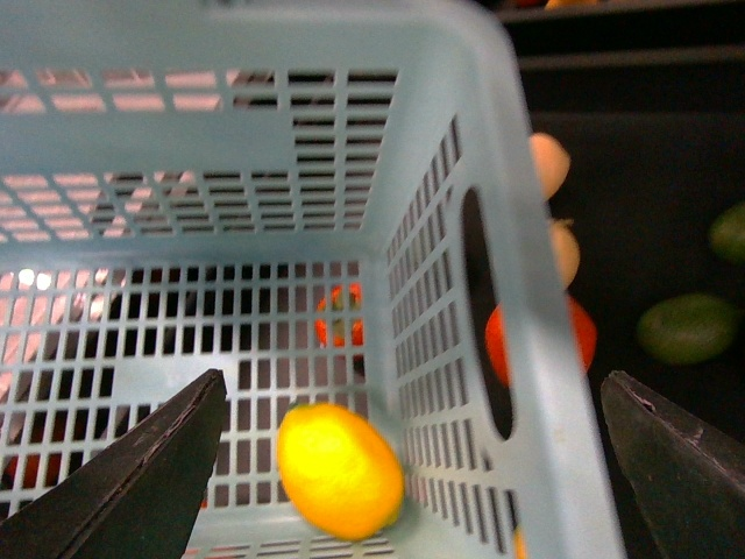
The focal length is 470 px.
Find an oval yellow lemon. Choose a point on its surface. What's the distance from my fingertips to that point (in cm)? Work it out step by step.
Where the fingertips would meet: pixel (409, 389), depth ≈ 10.0 cm
Oval yellow lemon: pixel (340, 471), depth ≈ 26.5 cm
Ahead = object depth − fingertip depth = 26.5 − 10.0 = 16.5 cm
Right of the fingertips ≈ -2.6 cm
Down from the fingertips ≈ 8.4 cm
Distance = √(ahead² + right² + down²) = √(16.5² + (-2.6)² + 8.4²) = 18.7 cm
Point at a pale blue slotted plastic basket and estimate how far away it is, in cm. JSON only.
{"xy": [548, 349], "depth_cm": 15.2}
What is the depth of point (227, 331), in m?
0.35
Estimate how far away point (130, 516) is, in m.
0.07
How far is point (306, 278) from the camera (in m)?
0.36
